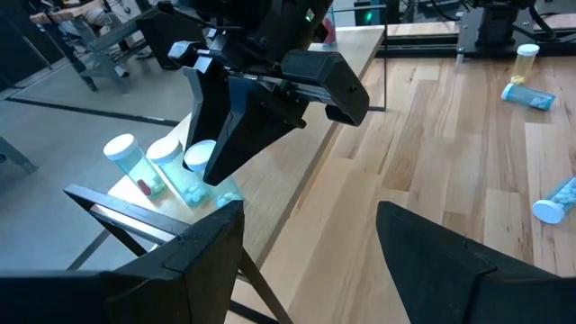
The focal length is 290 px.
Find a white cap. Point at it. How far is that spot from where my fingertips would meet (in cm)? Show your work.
Where the fingertips would meet: pixel (316, 215), depth ≈ 11.0 cm
White cap: pixel (121, 147), depth ≈ 24.3 cm
Ahead = object depth − fingertip depth = 24.3 − 11.0 = 13.3 cm
Right of the fingertips ≈ -15.2 cm
Down from the fingertips ≈ -3.3 cm
Distance = √(ahead² + right² + down²) = √(13.3² + (-15.2)² + (-3.3)²) = 20.5 cm
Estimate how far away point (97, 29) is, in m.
3.095
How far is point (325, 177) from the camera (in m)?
0.445
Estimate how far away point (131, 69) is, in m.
3.566
